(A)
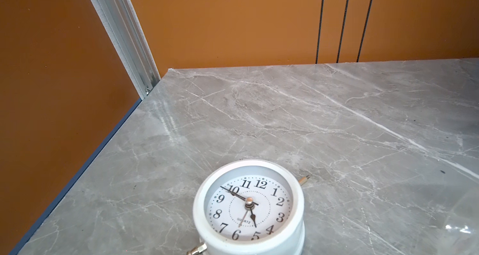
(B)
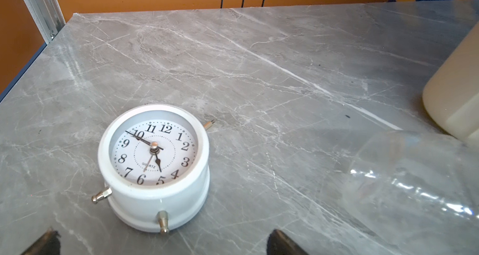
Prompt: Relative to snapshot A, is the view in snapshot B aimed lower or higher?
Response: lower

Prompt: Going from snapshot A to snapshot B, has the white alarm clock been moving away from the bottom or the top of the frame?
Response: the bottom

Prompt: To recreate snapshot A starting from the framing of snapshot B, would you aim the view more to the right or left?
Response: left

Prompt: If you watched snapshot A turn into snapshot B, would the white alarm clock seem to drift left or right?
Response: left

